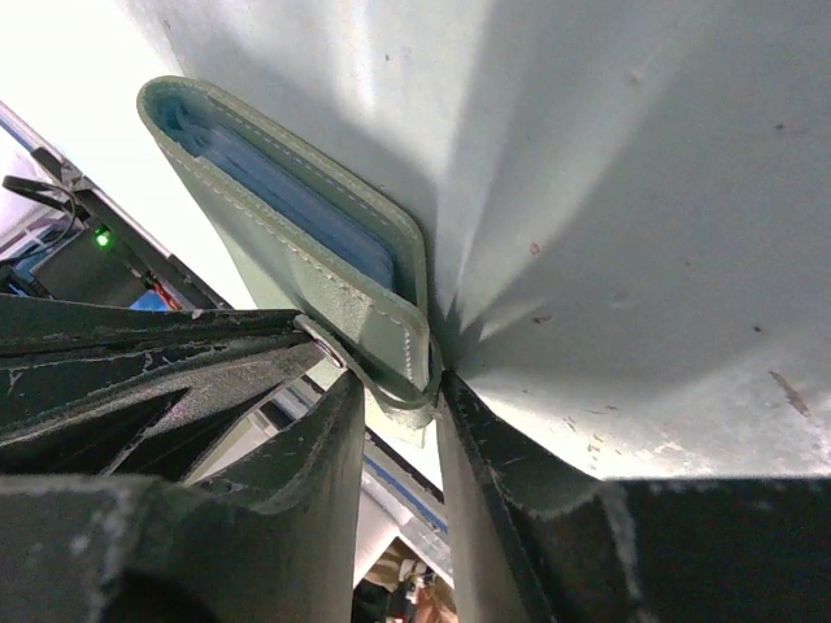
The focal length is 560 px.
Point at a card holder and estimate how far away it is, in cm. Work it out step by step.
Pixel: (323, 243)
Opposite edges: (140, 90), (432, 348)
Apparent size = sqrt((432 - 140)**2 + (348 - 90)**2) = 390 px
True size ~ 7.9 cm
Distance from the camera = focal length * true size / apparent size = 560 * 7.9 / 390 = 11.3 cm
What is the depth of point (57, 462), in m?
0.121
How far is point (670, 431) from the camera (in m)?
0.089
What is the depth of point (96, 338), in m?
0.117
